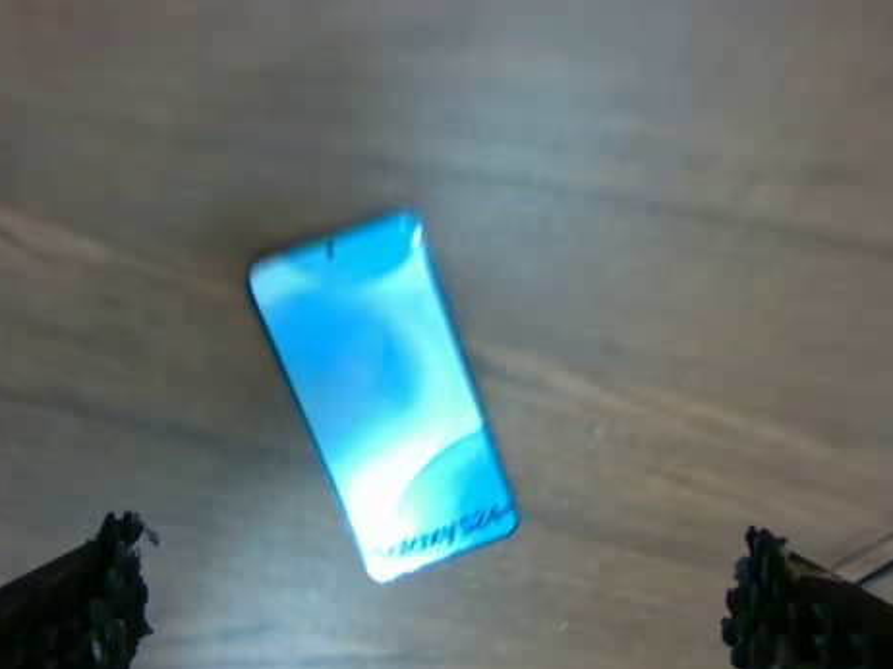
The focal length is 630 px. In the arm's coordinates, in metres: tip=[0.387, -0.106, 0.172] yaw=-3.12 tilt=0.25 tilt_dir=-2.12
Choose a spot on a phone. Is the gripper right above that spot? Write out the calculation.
Phone: at (348, 296)
Spot straight below the gripper: (387, 331)
Error right in the image ≈ -0.015 m
Error up in the image ≈ 0.014 m
Image right, in the arm's axes = (cos(yaw), sin(yaw)) = (cos(-3.12), sin(-3.12)) = (-1.000, -0.022)
Image up, in the arm's axes = (-sin(yaw), cos(yaw)) = (0.022, -1.000)
Move = error right × image right + error up × image up = -0.015 × (-1.000, -0.022) + 0.014 × (0.022, -1.000) = (0.015, -0.014) m
Target = tip + move = (0.387, -0.106) + (0.015, -0.014) = (0.402, -0.120) m
Distance to move = √(0.015² + (-0.014)²) = 0.021 m
Lined up (within 0.02 m)? 0.021 ≥ 0.02, so no
